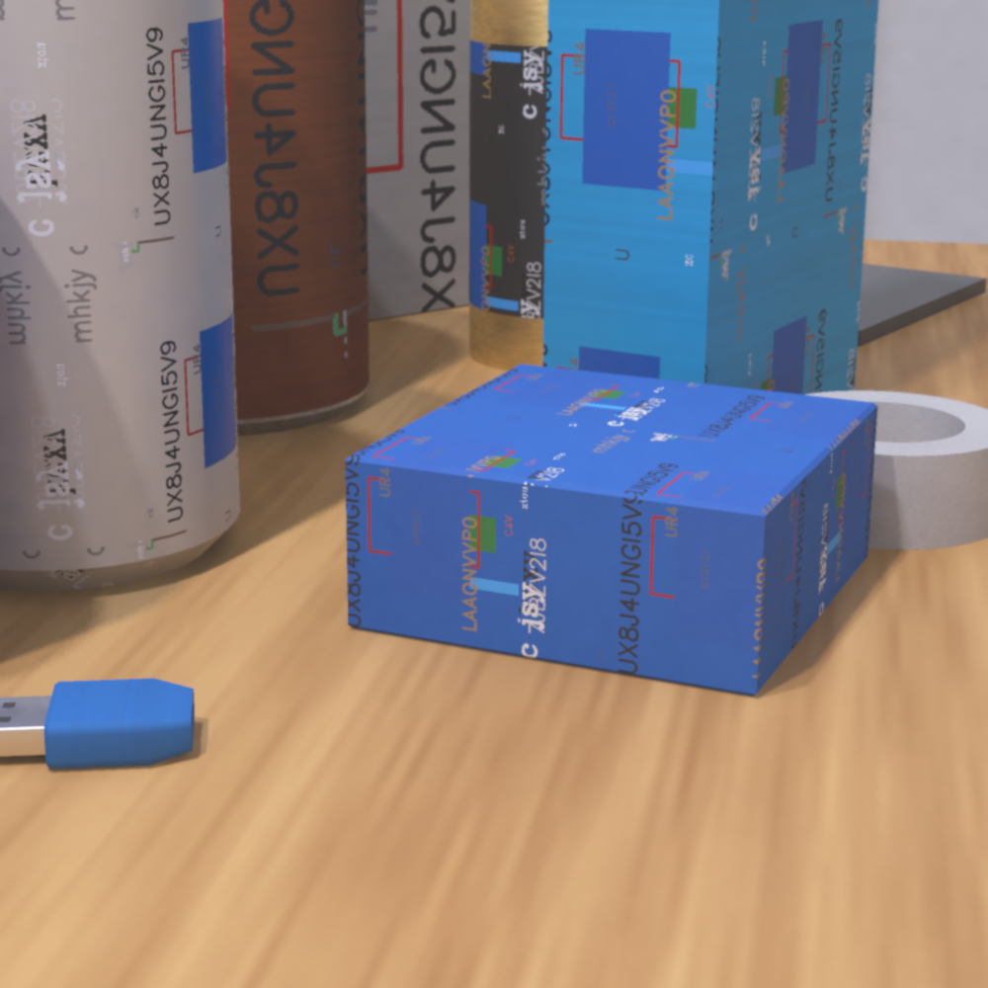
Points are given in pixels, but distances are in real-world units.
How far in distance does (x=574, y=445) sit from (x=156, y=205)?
0.083m

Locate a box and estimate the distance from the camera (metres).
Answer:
(614, 523), 0.314 metres

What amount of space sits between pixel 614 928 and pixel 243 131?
244 millimetres

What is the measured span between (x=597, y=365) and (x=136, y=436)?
113 mm

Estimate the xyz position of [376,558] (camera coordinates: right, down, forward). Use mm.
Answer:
(-20, 11, 334)

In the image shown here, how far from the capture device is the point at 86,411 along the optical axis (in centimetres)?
34.4

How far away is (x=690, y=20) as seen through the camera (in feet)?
1.279

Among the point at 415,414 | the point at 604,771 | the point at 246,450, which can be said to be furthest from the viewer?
the point at 415,414

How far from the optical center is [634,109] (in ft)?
1.315

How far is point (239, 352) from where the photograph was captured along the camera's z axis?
44.9 cm

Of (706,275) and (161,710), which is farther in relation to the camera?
(706,275)

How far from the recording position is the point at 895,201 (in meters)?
1.888

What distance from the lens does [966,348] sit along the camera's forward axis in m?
0.551

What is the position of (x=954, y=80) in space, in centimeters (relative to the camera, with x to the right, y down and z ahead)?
(42.9, -38.5, 183.2)

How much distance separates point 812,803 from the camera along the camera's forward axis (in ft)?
0.909

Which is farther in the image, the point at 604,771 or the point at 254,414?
the point at 254,414

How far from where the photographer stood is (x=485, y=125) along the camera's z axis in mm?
509
